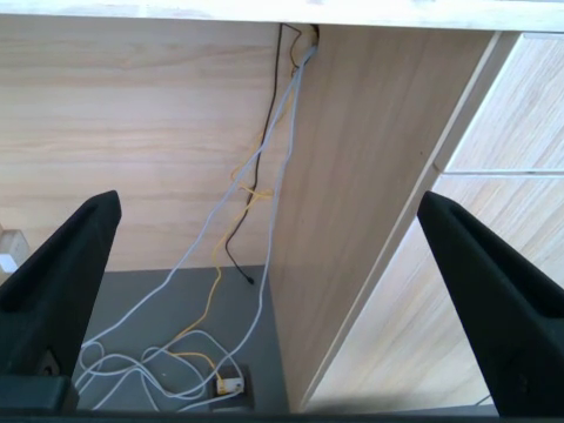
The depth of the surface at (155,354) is nine hundred ninety millimetres.
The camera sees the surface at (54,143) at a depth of seven hundred ninety-six millimetres.
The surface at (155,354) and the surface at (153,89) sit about six hundred seventy-five millimetres from each other.
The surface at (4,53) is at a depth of six hundred fifty millimetres.
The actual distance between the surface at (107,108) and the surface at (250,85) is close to two hundred ninety-eight millimetres.
